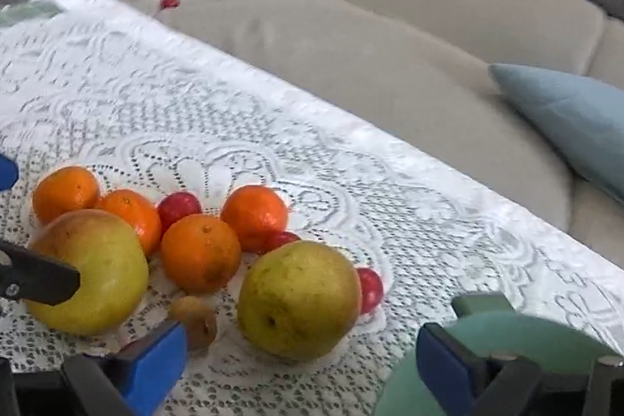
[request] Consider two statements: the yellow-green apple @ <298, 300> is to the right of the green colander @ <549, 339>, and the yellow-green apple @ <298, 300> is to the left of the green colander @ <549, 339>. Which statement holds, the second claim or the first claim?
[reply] The second claim.
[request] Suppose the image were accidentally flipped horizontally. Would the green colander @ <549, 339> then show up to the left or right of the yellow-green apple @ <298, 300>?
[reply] Left.
